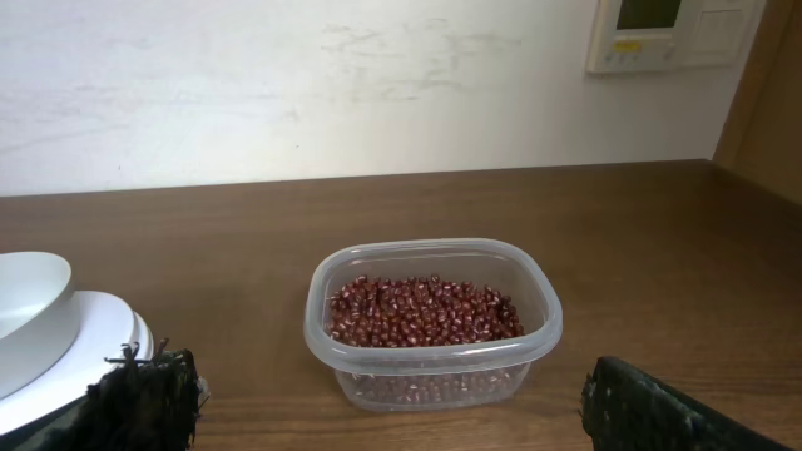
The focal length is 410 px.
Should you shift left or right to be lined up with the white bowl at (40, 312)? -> left
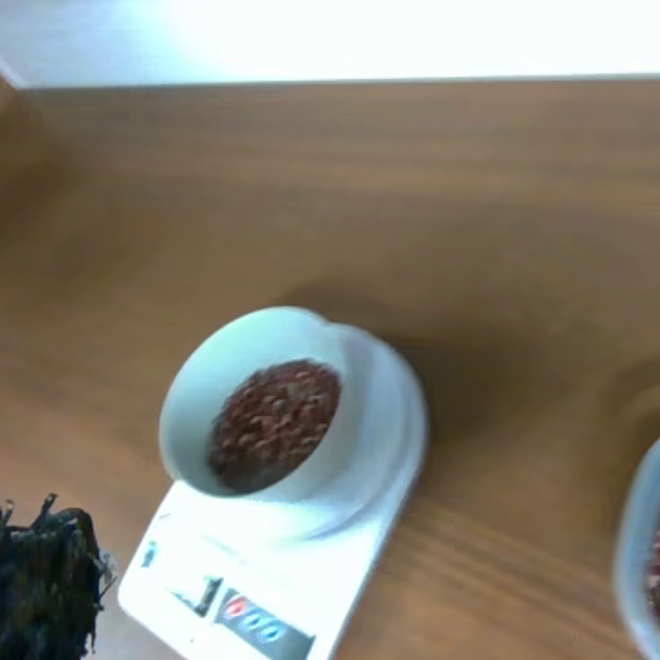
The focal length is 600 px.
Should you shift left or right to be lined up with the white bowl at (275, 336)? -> left
